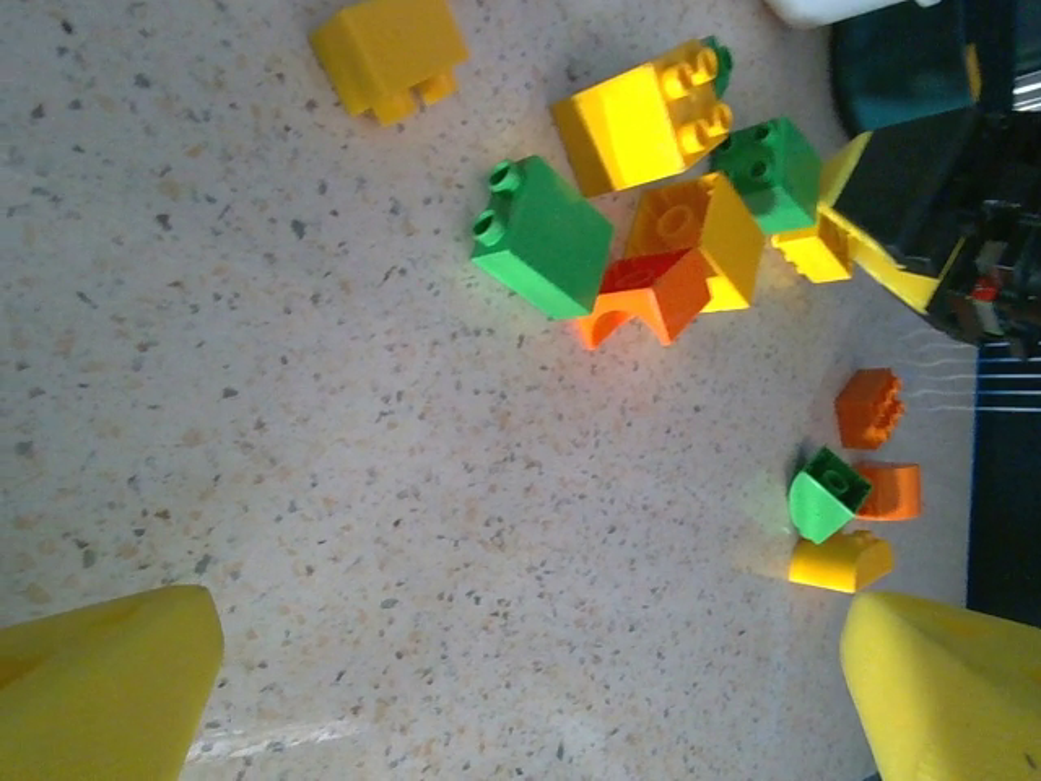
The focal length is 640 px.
From the lens, the yellow brick near (381, 49) is about 13.9 centimeters away.
The object referred to as the green brick near (830, 492) is roughly 4.4 centimeters long.
To fit around the green lego near (540, 239), the fingers should spread 4.0 centimeters.
Measured from the camera, the green brick near (830, 492) is 31.5 centimeters away.
